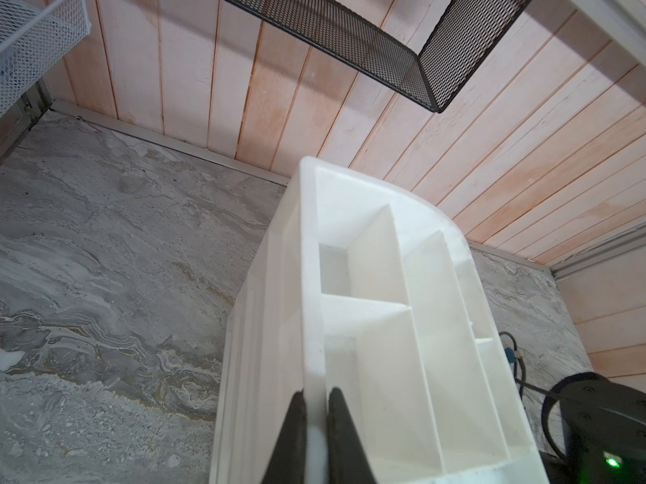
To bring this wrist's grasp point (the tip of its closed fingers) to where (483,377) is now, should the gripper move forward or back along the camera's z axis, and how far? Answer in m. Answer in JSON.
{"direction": "forward", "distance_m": 0.080}

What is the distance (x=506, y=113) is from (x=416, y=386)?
0.45m

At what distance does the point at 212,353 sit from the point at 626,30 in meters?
0.58

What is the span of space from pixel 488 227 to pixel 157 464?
708 mm

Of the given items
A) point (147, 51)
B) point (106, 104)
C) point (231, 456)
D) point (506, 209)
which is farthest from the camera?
point (506, 209)

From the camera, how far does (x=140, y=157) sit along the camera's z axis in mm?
394

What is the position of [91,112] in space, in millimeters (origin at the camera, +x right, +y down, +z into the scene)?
(-349, -183, 405)

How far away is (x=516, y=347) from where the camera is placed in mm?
528

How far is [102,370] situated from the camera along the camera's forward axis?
26.5 centimetres

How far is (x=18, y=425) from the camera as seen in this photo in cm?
22.6

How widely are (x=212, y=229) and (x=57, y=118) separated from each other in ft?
0.83

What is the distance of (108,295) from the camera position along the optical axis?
0.976ft

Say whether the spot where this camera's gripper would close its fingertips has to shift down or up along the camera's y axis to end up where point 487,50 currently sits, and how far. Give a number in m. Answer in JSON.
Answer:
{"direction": "up", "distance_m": 0.197}

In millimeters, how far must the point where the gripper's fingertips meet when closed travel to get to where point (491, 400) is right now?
135

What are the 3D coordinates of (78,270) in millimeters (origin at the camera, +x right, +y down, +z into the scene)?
(-273, 30, 297)

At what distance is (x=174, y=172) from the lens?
0.41m

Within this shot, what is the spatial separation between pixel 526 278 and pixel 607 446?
0.57 metres

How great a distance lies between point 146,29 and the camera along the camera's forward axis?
345 mm

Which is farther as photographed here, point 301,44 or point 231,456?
point 301,44

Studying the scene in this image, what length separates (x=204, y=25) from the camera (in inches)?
13.51

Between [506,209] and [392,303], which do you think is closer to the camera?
[392,303]

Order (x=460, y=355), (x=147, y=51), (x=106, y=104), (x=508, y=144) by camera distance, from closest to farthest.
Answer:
(x=460, y=355), (x=147, y=51), (x=106, y=104), (x=508, y=144)

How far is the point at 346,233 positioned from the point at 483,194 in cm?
47.3

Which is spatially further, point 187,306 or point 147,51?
point 147,51

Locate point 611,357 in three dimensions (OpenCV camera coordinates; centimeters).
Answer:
(66.8, 25.0, 63.7)

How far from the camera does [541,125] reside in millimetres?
450

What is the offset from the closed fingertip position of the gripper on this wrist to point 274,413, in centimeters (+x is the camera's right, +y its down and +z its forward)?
(-2.0, 1.8, 2.4)
